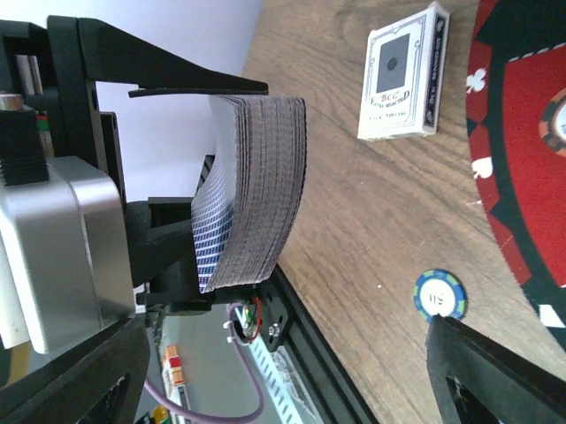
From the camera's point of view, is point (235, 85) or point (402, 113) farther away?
That's point (402, 113).
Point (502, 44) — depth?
Estimated at 21.7 cm.
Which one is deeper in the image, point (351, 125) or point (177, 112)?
The farther one is point (177, 112).
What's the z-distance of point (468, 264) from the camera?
23.0 cm from the camera.
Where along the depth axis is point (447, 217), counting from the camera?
24.4 cm, roughly.
